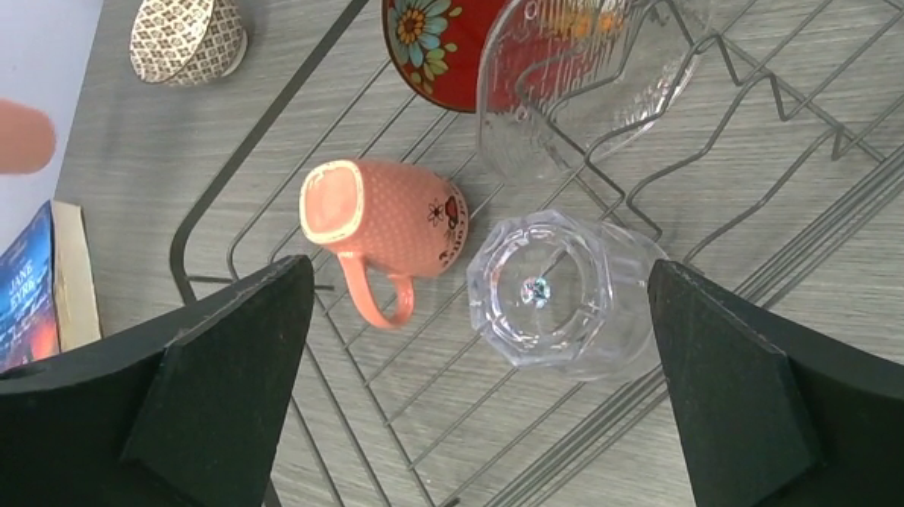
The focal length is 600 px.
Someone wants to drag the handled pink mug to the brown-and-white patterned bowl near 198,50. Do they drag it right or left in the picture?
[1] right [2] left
2
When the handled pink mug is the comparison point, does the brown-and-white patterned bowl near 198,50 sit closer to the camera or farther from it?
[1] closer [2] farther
2
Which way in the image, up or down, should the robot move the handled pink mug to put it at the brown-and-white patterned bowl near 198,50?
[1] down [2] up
2
